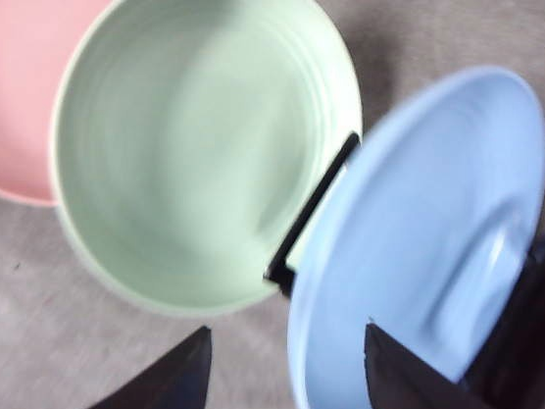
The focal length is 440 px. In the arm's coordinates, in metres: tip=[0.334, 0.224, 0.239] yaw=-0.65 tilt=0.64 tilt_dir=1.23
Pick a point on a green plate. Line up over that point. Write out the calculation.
Green plate: pixel (200, 147)
Going straight down, the gripper lands at: (327, 340)
Offset right in the image ≈ -0.079 m
Offset up in the image ≈ 0.114 m
Image right, in the arm's axes = (cos(yaw), sin(yaw)) = (cos(-0.65), sin(-0.65)) = (0.796, -0.605)
Image up, in the arm's axes = (-sin(yaw), cos(yaw)) = (0.605, 0.796)
Move = offset right · image right + offset up · image up = -0.079 · (0.796, -0.605) + 0.114 · (0.605, 0.796) = (0.006, 0.139) m
New position = tip + move = (0.334, 0.224) + (0.006, 0.139) = (0.340, 0.363) m
Length of the move = √(0.006² + 0.139²) = 0.139 m
Lined up before the move (within 0.02 m)? 0.139 ≥ 0.02, so no
